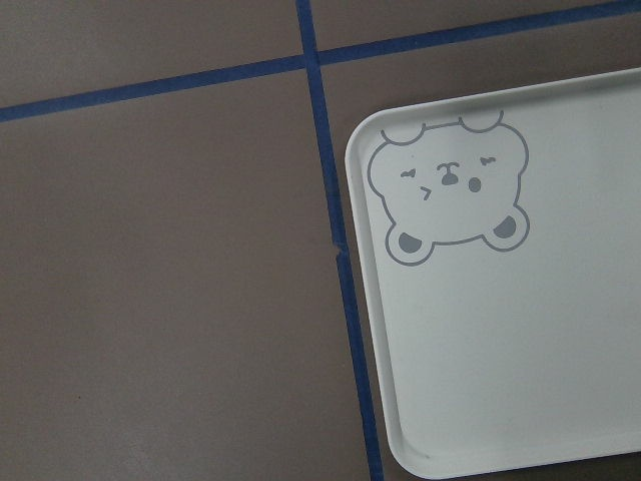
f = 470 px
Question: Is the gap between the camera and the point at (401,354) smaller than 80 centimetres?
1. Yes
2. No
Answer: 1

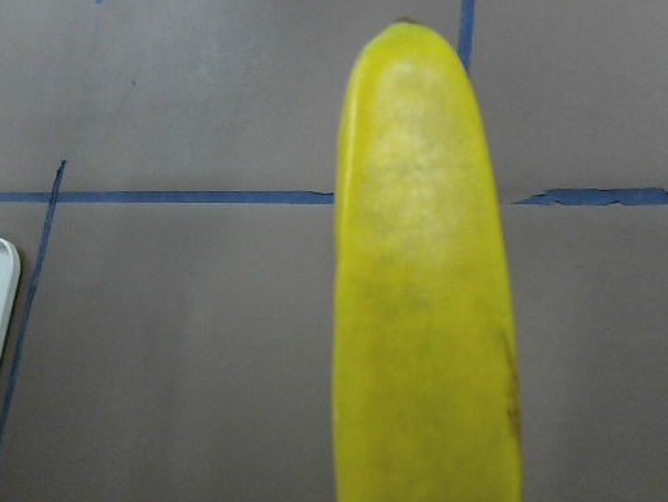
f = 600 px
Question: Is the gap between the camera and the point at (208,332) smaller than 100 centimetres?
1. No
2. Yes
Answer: 2

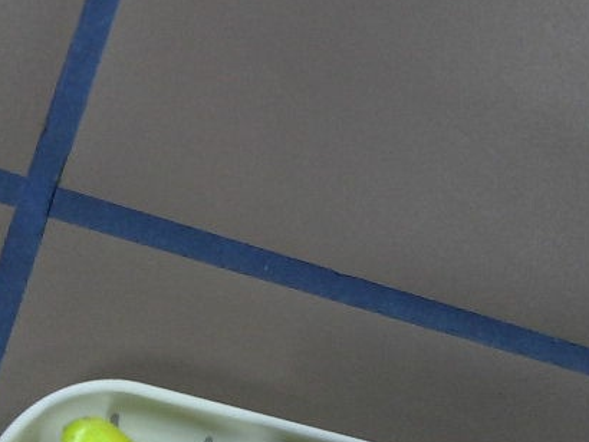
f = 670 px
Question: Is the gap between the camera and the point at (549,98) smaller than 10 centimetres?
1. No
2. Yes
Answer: 1

